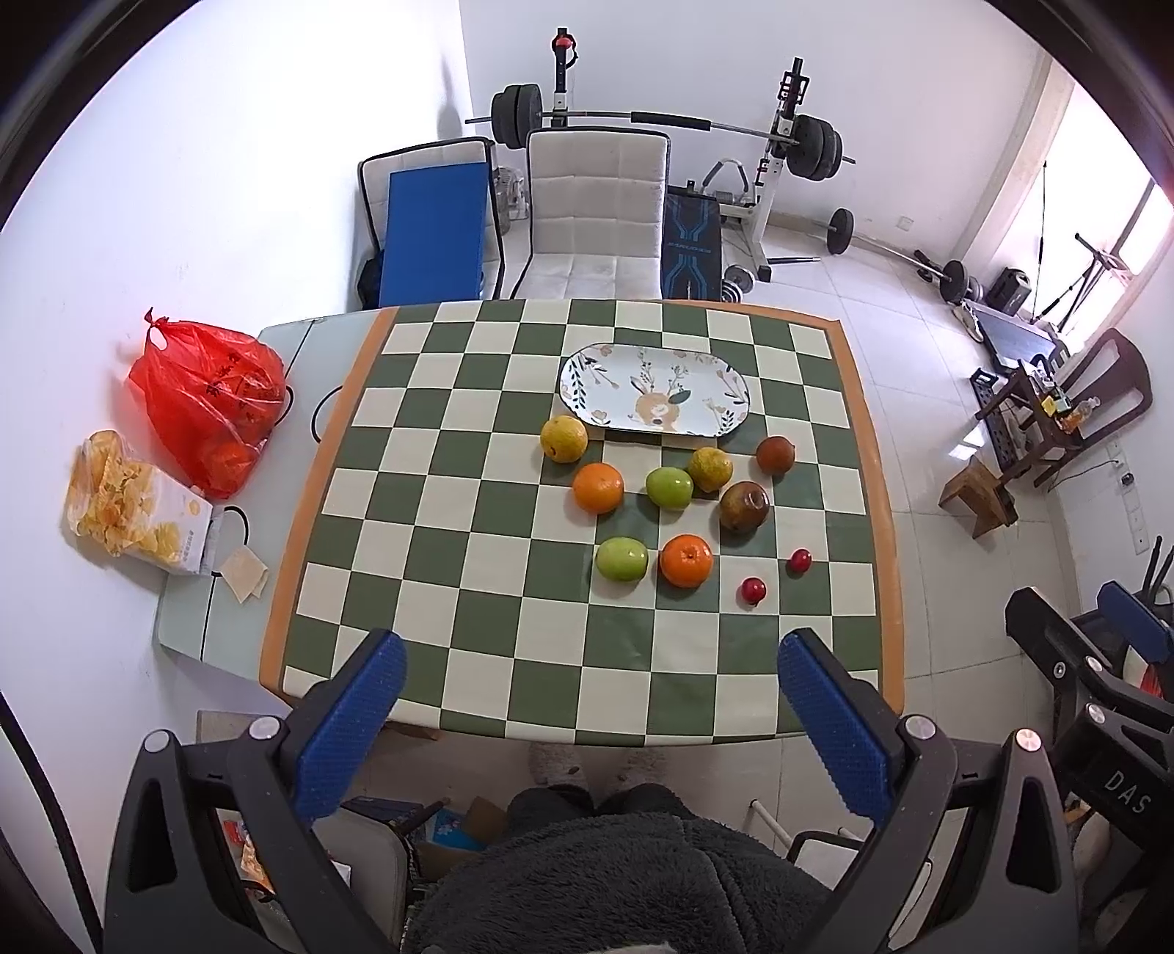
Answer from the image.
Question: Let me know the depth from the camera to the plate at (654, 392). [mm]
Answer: About 650 millimetres.

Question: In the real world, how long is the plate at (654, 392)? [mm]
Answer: Somewhere around 281 millimetres.

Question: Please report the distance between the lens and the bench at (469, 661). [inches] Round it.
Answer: Its depth is about 20 inches.

